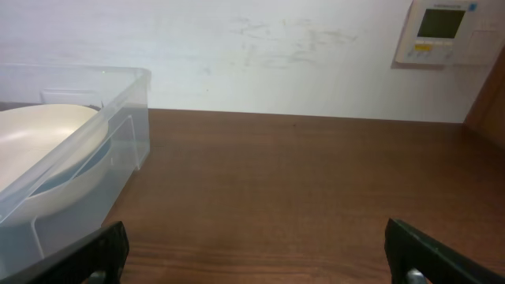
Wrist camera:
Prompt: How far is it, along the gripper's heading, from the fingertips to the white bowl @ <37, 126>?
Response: 0.282 m.

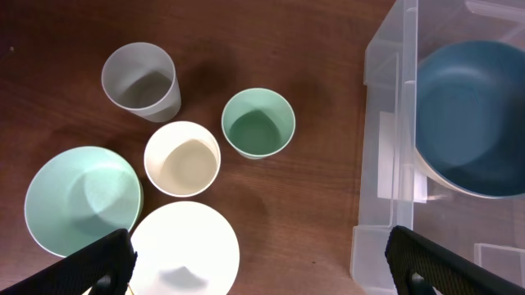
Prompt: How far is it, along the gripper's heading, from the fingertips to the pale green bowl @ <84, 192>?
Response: 0.200 m.

